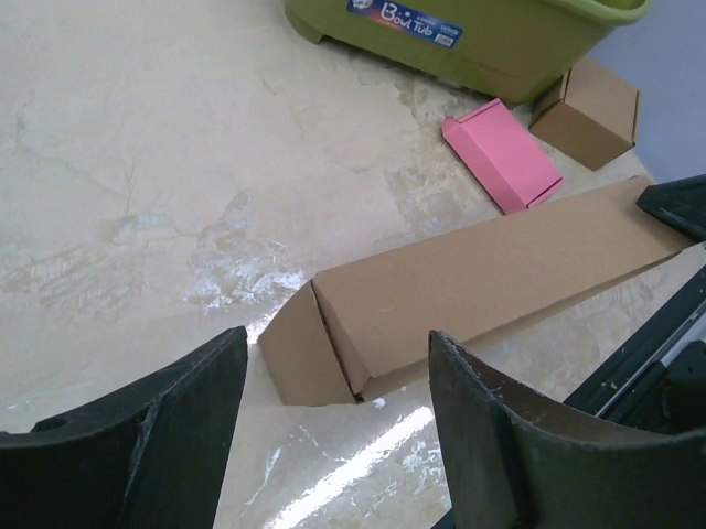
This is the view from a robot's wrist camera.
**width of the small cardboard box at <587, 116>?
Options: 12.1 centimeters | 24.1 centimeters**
12.1 centimeters

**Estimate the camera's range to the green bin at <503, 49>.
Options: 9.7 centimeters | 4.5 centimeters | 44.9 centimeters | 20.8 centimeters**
44.9 centimeters

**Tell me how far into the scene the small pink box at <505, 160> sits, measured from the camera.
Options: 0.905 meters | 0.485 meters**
0.485 meters

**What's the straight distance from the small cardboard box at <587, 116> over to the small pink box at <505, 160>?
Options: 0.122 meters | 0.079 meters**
0.122 meters

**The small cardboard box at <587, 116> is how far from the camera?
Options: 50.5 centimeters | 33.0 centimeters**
50.5 centimeters

